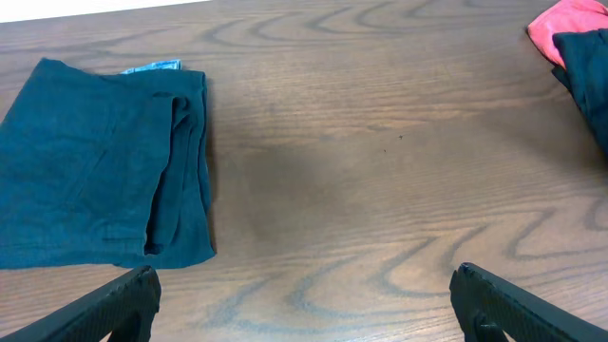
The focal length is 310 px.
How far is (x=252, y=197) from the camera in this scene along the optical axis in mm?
442

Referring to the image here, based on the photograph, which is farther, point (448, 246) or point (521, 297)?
point (448, 246)

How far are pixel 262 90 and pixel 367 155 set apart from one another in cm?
20.3

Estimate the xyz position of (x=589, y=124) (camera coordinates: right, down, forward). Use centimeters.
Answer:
(48.1, -7.9, 51.8)

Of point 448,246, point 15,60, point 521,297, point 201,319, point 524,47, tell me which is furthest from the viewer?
point 524,47

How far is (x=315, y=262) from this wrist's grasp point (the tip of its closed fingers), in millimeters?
328

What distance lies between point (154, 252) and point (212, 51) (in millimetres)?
360

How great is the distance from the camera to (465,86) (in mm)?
540

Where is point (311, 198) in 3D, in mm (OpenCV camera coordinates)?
(8, 38, 445)

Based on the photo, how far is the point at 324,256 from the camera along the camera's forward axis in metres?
0.415

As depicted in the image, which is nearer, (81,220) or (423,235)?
(81,220)

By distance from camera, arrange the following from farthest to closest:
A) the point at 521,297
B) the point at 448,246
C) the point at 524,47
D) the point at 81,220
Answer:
the point at 524,47 → the point at 448,246 → the point at 81,220 → the point at 521,297

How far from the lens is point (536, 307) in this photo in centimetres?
6.5

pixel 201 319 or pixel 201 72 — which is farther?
pixel 201 72

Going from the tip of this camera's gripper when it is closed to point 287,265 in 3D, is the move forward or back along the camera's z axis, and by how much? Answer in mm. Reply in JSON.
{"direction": "forward", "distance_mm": 312}

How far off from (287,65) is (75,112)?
322 mm

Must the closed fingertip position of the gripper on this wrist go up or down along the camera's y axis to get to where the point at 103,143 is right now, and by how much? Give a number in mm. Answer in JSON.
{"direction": "up", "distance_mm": 69}

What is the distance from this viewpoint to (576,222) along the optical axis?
0.450m

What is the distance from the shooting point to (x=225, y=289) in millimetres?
392

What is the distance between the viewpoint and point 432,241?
42.9 cm

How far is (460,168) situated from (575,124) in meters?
0.235

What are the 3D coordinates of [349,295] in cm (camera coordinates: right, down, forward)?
(5.6, 16.0, 39.6)

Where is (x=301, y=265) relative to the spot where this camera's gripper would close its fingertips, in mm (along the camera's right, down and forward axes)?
(-5, 91, 313)

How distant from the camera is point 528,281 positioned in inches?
16.28

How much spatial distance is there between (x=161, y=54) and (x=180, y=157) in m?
0.256

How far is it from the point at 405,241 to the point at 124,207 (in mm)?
355

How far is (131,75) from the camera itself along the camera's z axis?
44.4 cm
